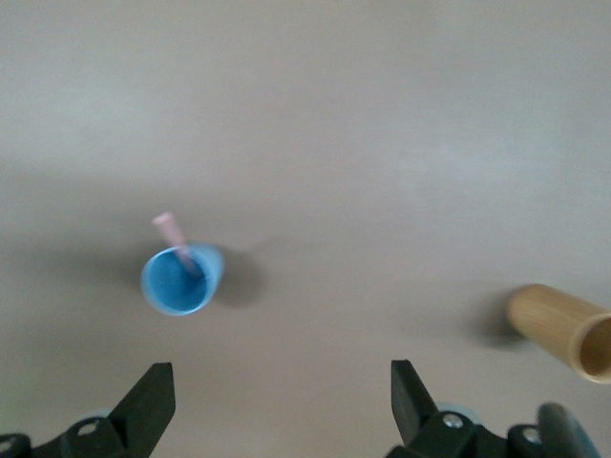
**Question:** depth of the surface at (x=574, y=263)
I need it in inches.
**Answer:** 20.4 in from the camera.

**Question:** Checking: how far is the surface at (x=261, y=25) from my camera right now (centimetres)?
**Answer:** I'd estimate 47.2 cm.

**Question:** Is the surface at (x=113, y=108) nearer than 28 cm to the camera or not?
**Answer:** no

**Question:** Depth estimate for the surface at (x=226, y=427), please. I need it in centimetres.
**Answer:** I'd estimate 55.7 cm.

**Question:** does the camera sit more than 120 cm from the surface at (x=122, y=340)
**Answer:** no

